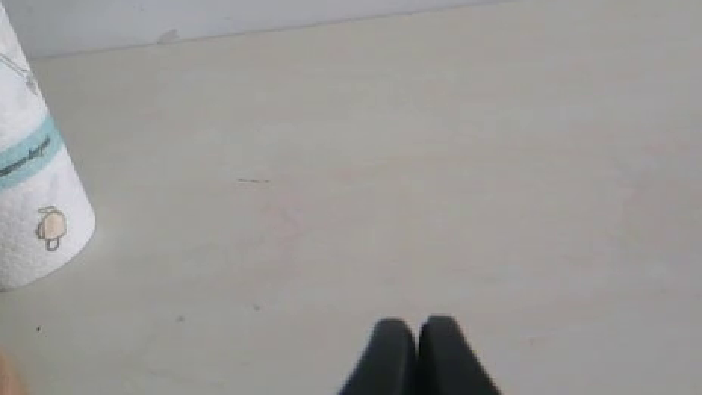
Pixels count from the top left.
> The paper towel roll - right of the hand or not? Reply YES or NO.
NO
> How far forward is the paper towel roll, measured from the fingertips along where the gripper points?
26.9 centimetres
